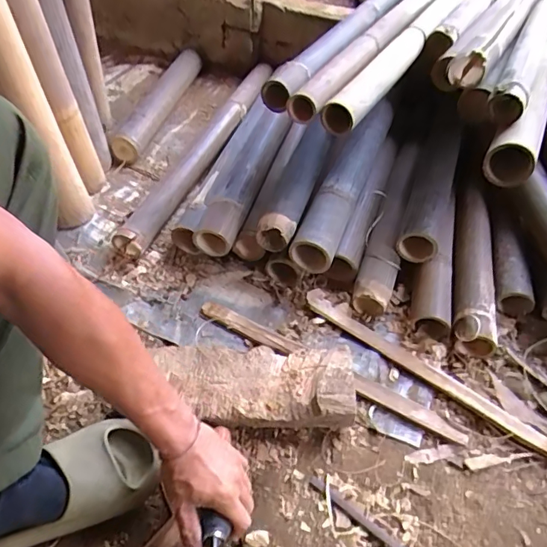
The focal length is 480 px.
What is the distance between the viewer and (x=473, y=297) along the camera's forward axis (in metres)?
0.730

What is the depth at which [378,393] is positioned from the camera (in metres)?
0.652

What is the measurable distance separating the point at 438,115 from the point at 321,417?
597 millimetres

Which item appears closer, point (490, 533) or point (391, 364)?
point (490, 533)

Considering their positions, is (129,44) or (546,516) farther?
(129,44)

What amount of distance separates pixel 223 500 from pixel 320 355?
0.757ft

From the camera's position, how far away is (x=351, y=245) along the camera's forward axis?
0.825 meters

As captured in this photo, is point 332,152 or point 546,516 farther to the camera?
point 332,152

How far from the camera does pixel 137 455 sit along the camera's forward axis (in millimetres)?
567

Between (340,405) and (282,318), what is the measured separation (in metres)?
0.201

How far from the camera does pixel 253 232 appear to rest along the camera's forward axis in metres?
0.757

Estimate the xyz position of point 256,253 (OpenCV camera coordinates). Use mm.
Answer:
(-28, -33, 787)

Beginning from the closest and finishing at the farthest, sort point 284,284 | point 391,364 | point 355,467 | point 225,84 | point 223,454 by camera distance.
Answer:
point 223,454 < point 355,467 < point 391,364 < point 284,284 < point 225,84

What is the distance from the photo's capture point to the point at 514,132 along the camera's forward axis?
0.615m

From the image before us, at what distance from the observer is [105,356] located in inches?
16.13

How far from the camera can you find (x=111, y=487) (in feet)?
1.727

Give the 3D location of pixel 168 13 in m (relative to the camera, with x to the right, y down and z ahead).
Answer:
(-0.251, -0.624, 1.150)

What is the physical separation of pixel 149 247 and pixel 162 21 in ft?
2.215

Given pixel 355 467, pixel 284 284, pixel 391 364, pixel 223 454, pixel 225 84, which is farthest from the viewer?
pixel 225 84

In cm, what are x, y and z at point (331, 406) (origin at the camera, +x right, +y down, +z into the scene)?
(6.9, 16.1, 57.7)

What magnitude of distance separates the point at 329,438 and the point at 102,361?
326 mm

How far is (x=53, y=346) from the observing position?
1.320ft

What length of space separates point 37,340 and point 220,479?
0.750ft
